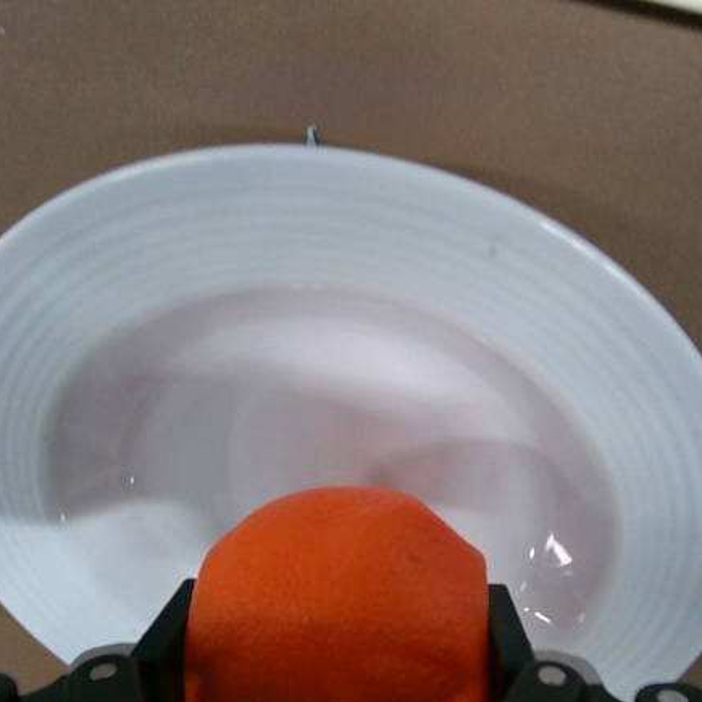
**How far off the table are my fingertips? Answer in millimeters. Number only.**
44

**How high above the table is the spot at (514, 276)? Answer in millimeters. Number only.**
27

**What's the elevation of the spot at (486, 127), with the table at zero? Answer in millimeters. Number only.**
0

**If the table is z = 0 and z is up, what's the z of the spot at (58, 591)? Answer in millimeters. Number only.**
27

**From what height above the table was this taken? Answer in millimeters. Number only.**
148

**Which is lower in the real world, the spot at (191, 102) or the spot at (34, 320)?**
spot at (191, 102)

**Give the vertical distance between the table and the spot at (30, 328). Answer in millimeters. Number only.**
27

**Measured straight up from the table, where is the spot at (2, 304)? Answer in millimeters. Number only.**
28

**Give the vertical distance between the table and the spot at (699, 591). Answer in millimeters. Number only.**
32

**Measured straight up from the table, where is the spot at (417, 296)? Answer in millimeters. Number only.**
23

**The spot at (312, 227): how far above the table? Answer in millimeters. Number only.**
25

